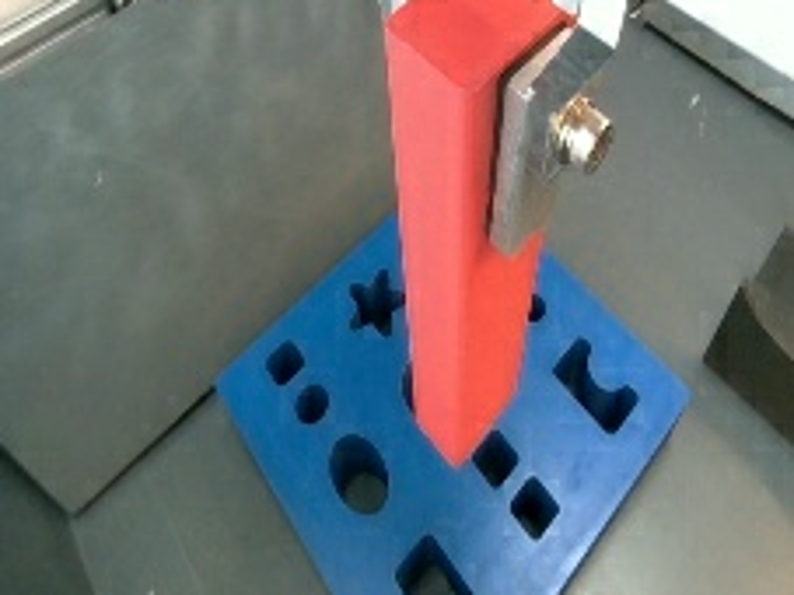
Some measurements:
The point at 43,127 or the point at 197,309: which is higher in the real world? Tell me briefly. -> It's the point at 43,127.
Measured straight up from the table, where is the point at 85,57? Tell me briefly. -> It's 162 mm up.
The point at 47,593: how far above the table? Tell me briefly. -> It's 38 mm up.
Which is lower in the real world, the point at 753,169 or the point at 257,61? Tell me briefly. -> The point at 753,169 is lower.
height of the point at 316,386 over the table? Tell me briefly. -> Its height is 48 mm.
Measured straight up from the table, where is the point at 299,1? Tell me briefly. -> Its height is 130 mm.
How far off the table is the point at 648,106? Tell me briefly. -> Its height is 0 mm.
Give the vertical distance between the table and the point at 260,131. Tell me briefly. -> It's 90 mm up.
